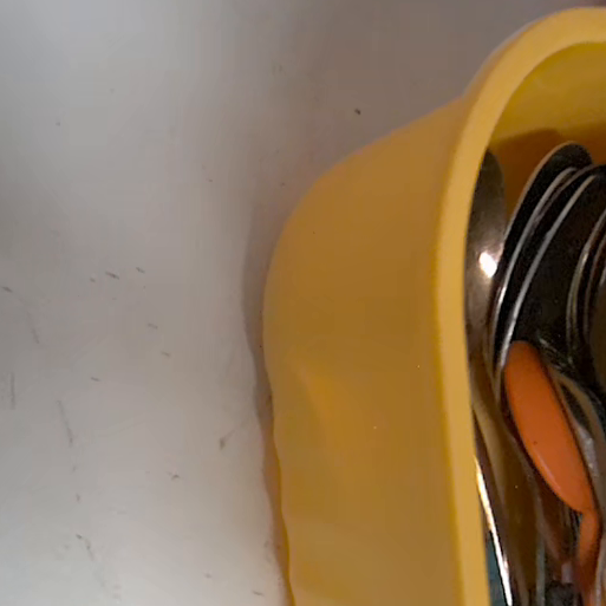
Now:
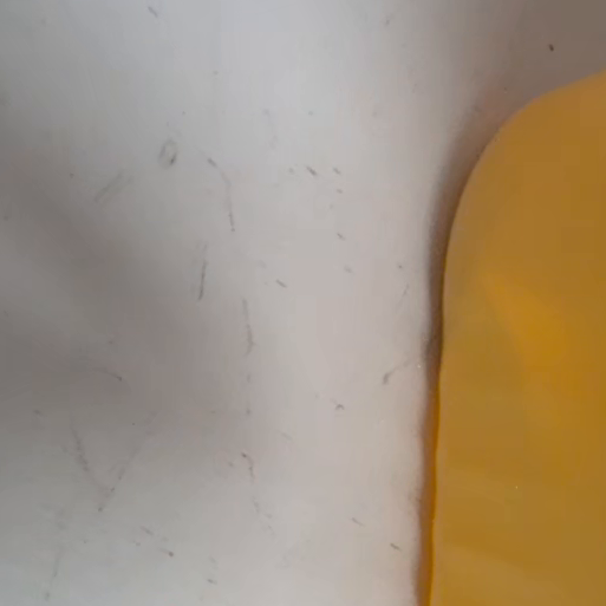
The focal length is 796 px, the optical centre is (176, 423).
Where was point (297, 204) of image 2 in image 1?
[100, 308]
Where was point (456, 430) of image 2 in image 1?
[288, 482]
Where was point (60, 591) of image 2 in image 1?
out of view
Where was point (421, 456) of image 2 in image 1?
[272, 506]
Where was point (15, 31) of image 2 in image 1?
out of view
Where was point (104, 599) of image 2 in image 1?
out of view
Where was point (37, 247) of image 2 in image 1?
out of view
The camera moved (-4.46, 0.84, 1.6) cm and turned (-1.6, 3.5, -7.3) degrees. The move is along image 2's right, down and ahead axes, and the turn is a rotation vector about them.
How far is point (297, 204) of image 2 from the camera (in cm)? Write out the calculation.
Same point in image 1: (100, 308)
Lens distortion: small, but non-square pixels can throw off triangulation
Depth ≈ 14.7 cm
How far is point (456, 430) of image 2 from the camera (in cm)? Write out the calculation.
Same point in image 1: (288, 482)
Lens distortion: small
Corrected for the turn = (288, 482) rotated by (1.6, -3.5, 7.3) degrees = (232, 470)
Parallax in x = 232 - 456 = -224 px
Pixels from centre = 232 - 176 = 56 px
Depth = (focal length * move right - pixels from centre * move ahead) / parallax = (796 * (-4.46) - 56 * 1.6) / (-224) = (-3550.16 - 89.6) / (-224) = -3639.76 / (-224) = 16.2 cm
